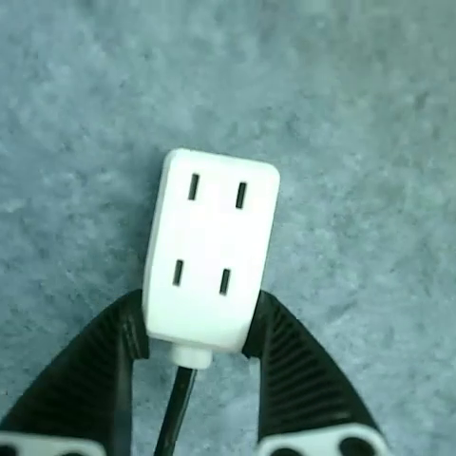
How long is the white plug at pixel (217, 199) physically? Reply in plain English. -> Maybe 0.059 meters.
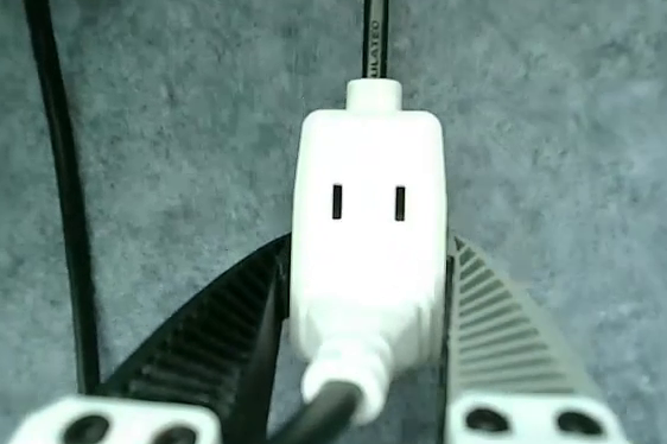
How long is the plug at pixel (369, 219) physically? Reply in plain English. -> Maybe 0.067 meters.
